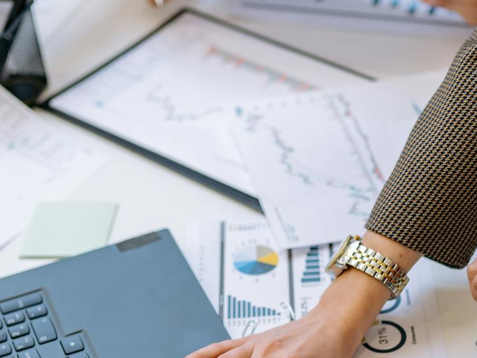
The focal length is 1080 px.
Q: Along the viewing direction, how far away is the clipboard at <214, 64>?
A: 1019 mm.
Q: Which is further off, pixel <124, 337> or pixel <131, 143>?
A: Pixel <131, 143>.
Q: What distance separates pixel <427, 140> from the camera?
A: 789 mm.
